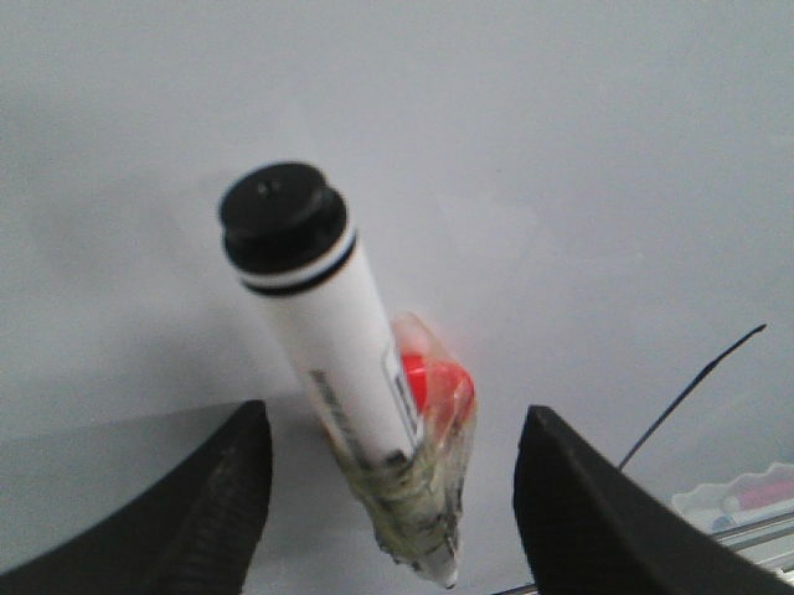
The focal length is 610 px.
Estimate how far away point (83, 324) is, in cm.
9.7
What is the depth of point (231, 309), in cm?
10.5
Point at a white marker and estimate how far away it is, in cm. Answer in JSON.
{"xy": [293, 247], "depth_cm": 6.7}
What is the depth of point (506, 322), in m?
0.13
